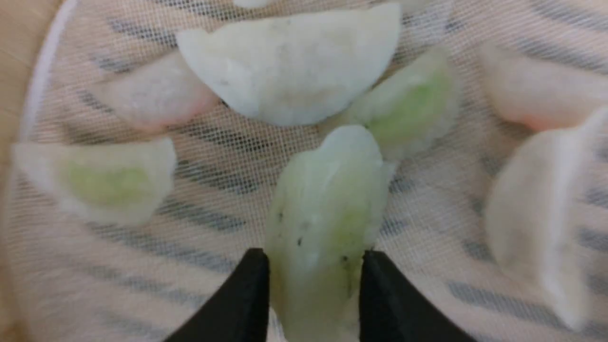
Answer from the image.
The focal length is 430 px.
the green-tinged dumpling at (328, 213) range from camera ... 4 inches
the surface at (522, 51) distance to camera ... 5 inches
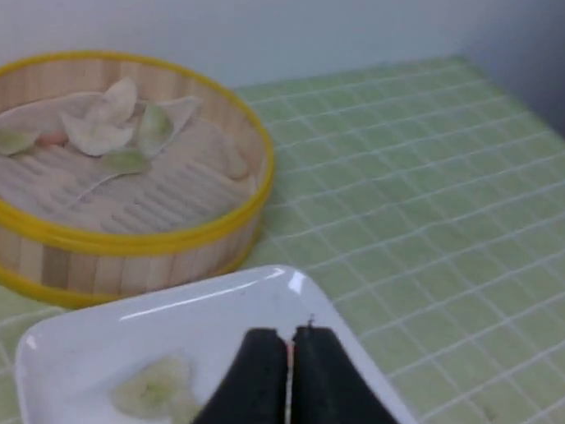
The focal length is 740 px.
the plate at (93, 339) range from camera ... 20 inches
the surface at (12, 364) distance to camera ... 19 inches
